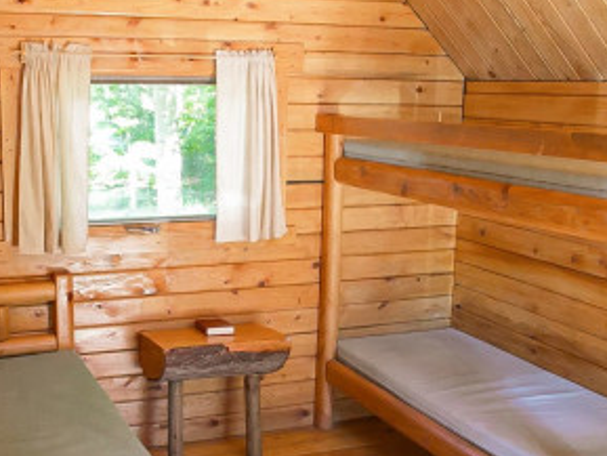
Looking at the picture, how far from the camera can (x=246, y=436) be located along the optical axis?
12.7 feet

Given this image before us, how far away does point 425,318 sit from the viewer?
4.67 m

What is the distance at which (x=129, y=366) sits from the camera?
3.88 meters

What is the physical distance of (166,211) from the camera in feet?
12.9

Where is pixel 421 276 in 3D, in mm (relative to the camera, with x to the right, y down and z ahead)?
(581, 247, 4604)

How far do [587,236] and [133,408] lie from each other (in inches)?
86.3

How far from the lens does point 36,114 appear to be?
3475 mm

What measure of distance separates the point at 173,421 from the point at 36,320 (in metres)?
0.74

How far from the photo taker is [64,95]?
11.5 ft

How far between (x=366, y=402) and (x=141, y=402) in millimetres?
1015

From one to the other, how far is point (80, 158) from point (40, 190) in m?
0.22

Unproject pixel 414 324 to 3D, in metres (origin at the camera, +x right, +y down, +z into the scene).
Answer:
(0.55, 0.50, 4.64)

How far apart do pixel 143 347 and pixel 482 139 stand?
1.69m

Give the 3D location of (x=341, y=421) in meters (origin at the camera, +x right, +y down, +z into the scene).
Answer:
(0.17, 0.97, 4.42)

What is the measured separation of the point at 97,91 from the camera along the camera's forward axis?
3709 millimetres

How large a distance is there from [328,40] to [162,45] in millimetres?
826

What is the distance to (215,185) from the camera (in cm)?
398

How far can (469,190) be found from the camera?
3102mm
